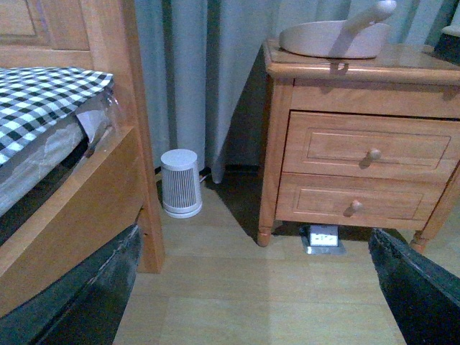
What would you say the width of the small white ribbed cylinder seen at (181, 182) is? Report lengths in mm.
121mm
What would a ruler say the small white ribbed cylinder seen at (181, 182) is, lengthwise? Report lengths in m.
0.228m
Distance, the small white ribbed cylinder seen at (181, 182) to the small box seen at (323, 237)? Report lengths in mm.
454mm
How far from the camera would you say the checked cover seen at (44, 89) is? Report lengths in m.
0.366m
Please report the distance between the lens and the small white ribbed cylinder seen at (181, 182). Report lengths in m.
0.889m
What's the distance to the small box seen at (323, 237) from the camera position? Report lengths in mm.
838mm
